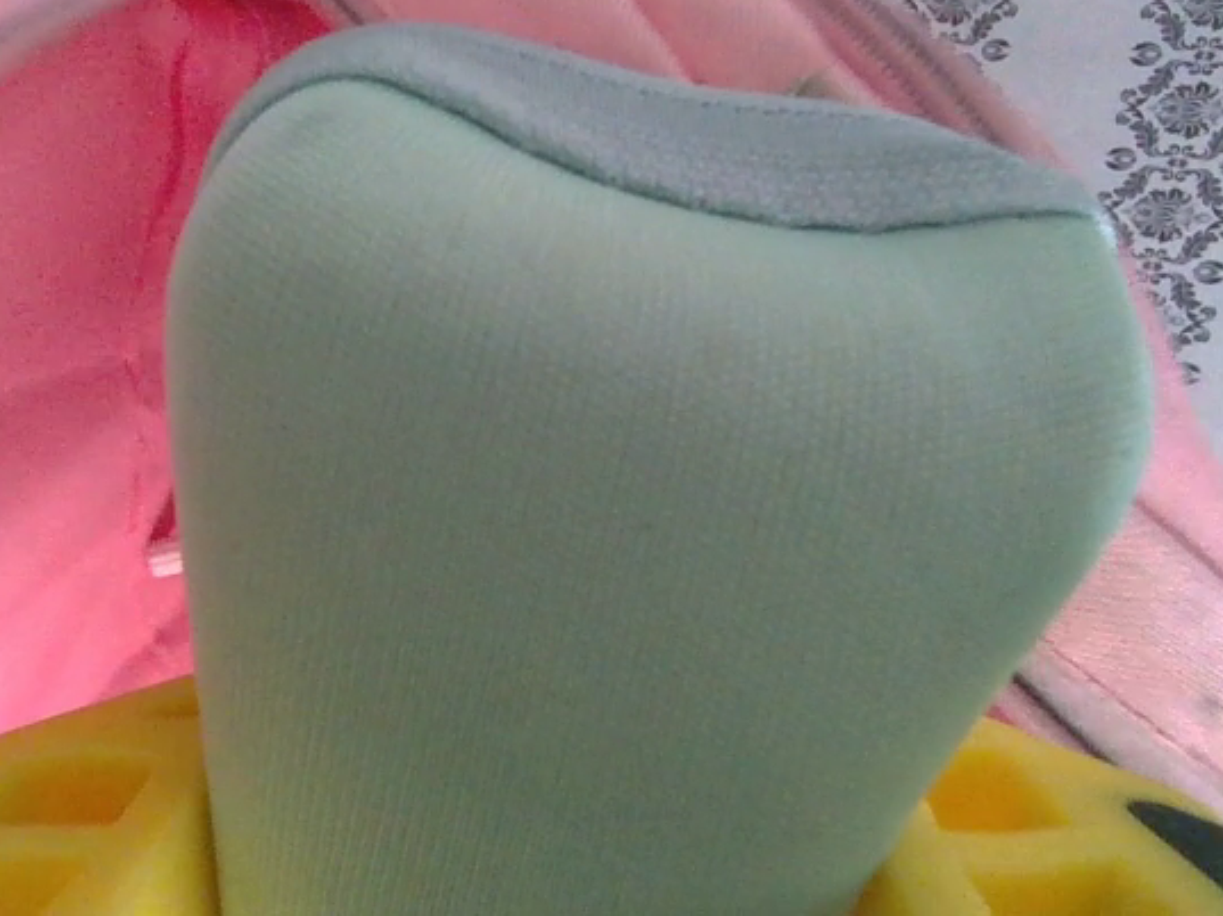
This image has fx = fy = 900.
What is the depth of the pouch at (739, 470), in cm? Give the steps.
True size ≈ 5.8 cm
Opposite edges: (178, 470), (1139, 470)
Size in the image = 1139 - 178 = 961 px
Distance = focal length × true size / size in the image = 900 × 5.8 / 961 = 5.4 cm
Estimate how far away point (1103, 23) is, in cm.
52.7
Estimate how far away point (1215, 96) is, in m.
0.505
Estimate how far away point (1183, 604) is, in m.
0.141
